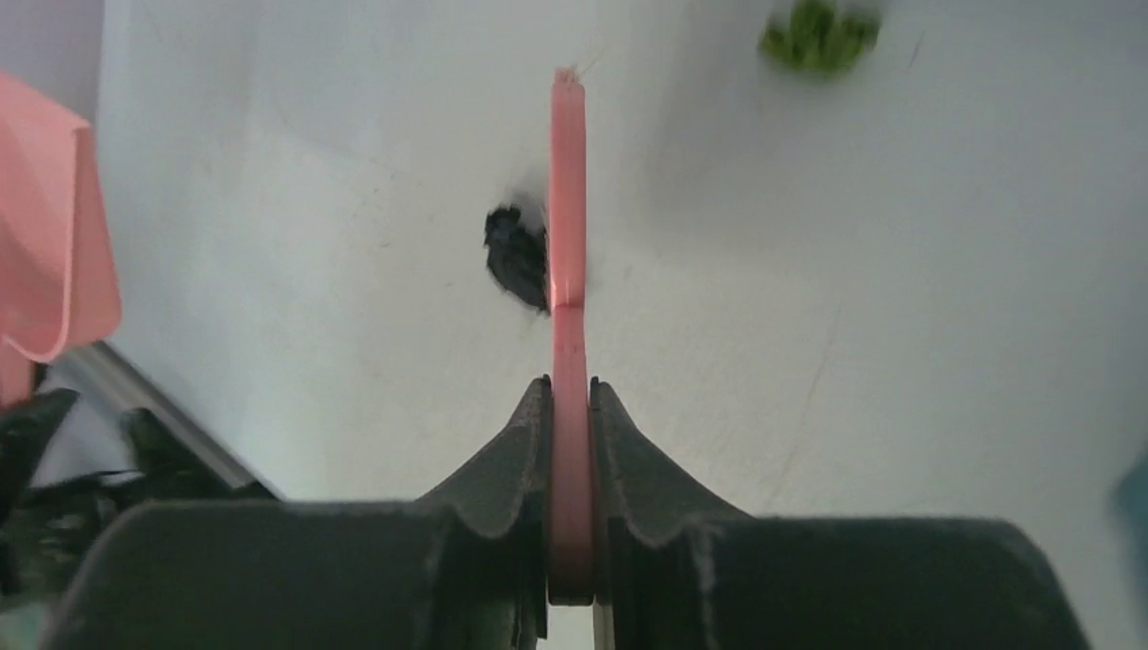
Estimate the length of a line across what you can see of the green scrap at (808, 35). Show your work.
Physical span ≈ 4.6 cm
Opposite edges: (767, 25), (868, 51)
Span in the image = √((868 − 767)² + (51 − 25)²) = 104 px
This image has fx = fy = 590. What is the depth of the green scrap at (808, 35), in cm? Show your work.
Distance from the camera = focal length × physical span / span in the image = 590 × 4.6 / 104 = 26.1 cm
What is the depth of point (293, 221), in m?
0.44
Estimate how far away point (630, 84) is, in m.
0.31
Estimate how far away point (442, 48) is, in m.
0.36
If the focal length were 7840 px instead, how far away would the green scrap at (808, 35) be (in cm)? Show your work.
Distance from the camera = focal length × physical span / span in the image = 7840 × 4.6 / 104 = 346.8 cm
